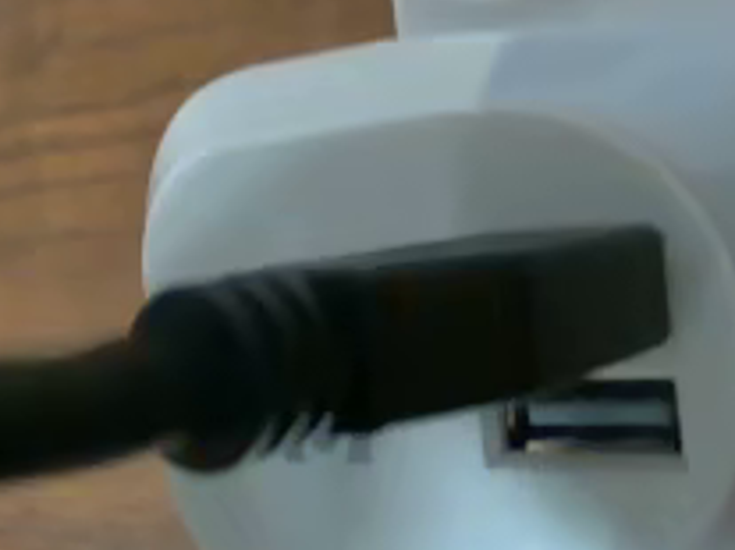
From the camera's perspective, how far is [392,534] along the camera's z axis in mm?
90

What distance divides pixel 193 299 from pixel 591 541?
0.143 feet

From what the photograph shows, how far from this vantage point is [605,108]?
0.078 m

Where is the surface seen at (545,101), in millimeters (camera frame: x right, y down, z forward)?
(12, -12, 80)

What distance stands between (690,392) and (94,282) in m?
0.125

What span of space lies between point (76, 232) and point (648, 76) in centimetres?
12.4

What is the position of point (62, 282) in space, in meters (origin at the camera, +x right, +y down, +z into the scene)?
(-0.049, 0.001, 0.187)

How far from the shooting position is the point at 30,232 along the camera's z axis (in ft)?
0.622

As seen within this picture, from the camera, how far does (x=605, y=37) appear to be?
8.3 centimetres

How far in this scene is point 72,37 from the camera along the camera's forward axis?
180mm

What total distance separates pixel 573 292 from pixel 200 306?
2.3 cm

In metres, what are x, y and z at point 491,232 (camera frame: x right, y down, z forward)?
(0.009, -0.003, 0.081)

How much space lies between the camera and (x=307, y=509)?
95 millimetres

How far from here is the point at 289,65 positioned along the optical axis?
0.313 ft

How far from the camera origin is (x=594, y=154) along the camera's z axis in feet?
0.253

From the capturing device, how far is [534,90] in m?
0.081

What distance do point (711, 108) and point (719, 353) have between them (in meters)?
0.016
